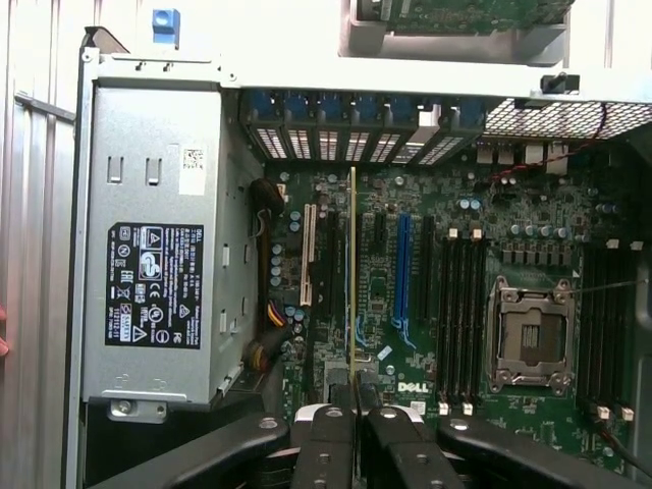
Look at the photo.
Question: Order pixel (17, 84) and pixel (103, 35) by distance to the camera: which is closest?
Answer: pixel (103, 35)

Question: How do pixel (166, 439) and pixel (576, 292) compare, which is closer to the camera?
Answer: pixel (166, 439)

Question: Is the distance from the camera to pixel (517, 263) greater than the distance to pixel (550, 457)? Return a boolean.
Answer: true

Question: From where this photo was taken, how far away is pixel (248, 75), in m?
Answer: 0.200 m

Question: Could you work out the distance between pixel (517, 263) and pixel (17, 84), in m?
Answer: 0.480 m

Question: Using depth, how far is pixel (103, 35) from pixel (550, 457), in m?
Answer: 0.261 m

